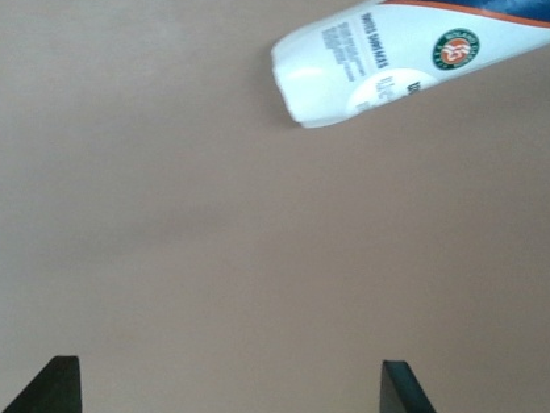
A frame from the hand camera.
* **depth of point (363, 138):** 17.0 in
* **camera proximity point (298, 119) vs point (307, 249):** point (298, 119)
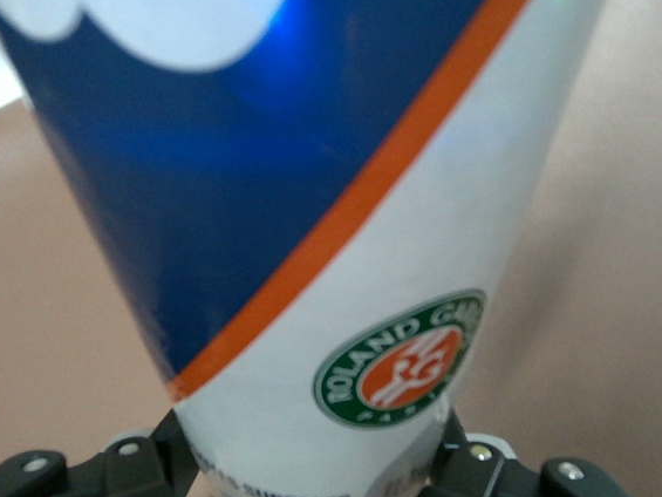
* **depth of point (218, 447):** 3.7 in
* **camera proximity point (63, 434) vs point (191, 347):** point (191, 347)
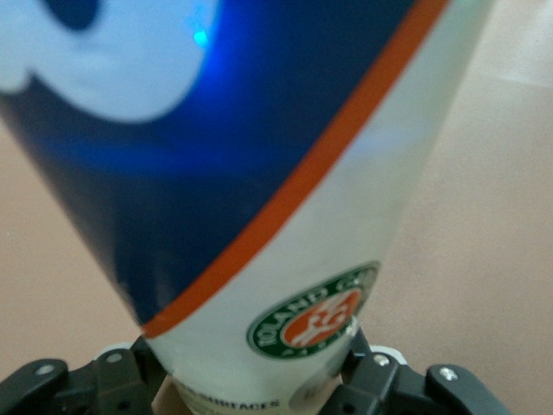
* **depth of point (277, 94):** 2.4 in
* **camera proximity point (117, 134) vs point (499, 389):** point (117, 134)
